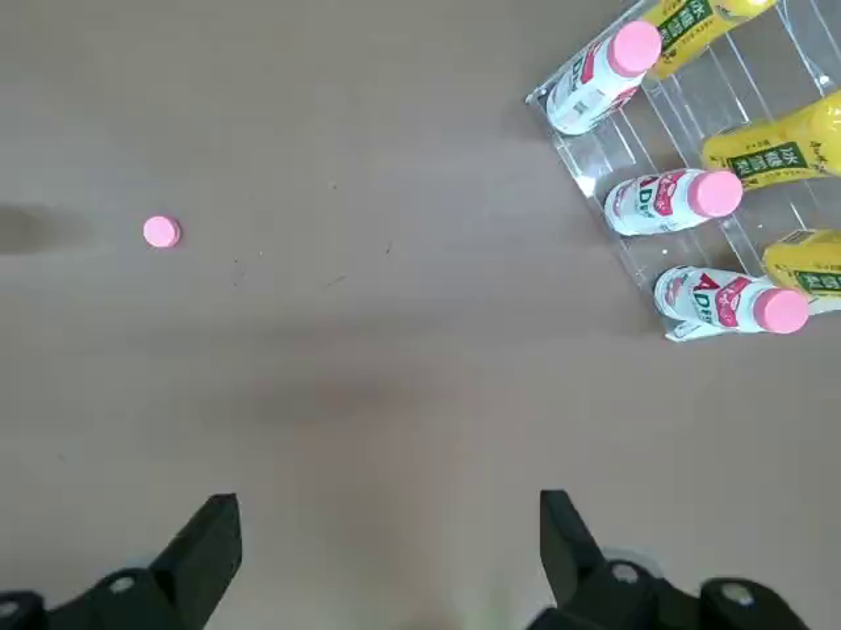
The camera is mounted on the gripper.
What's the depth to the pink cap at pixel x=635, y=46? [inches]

Around 16.3 inches

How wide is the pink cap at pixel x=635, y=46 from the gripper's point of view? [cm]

Around 3.9 centimeters

